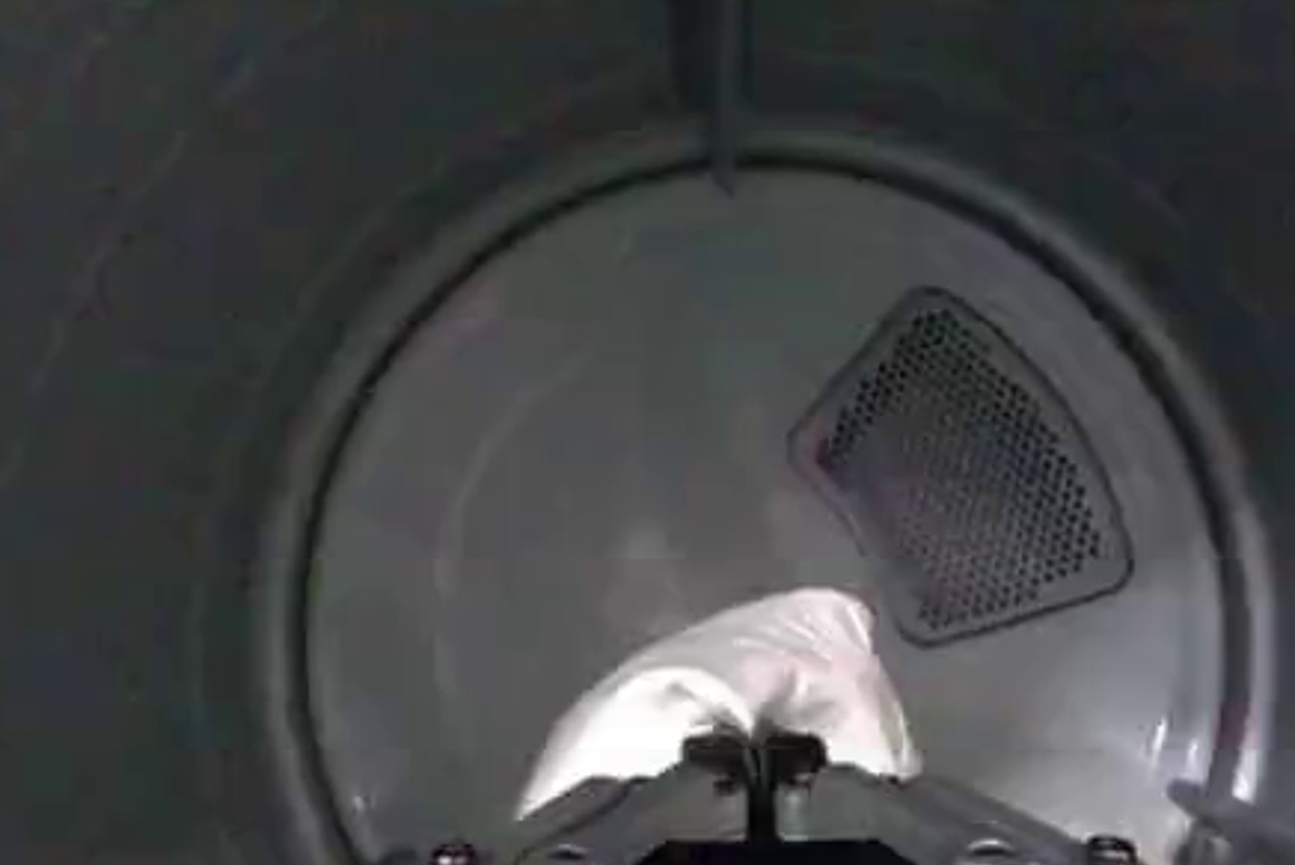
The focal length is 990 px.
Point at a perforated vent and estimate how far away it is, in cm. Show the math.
Location: (963, 465)
Opposite edges: (872, 336), (1041, 612)
Apparent size = sqrt((1041 - 872)^2 + (612 - 336)^2) = 324 px
Physical size: about 22.1 cm
Depth = focal length * physical size / apparent size = 990 * 22.1 / 324 = 67.5 cm
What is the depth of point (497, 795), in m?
0.687
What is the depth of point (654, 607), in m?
0.696
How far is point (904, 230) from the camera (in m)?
0.690
